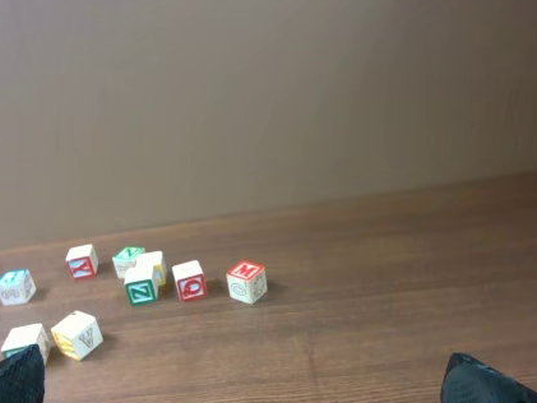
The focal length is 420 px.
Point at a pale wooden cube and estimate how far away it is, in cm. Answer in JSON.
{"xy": [75, 332], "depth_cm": 37.6}
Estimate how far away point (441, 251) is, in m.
0.459
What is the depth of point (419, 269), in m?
0.435
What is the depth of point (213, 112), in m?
0.571
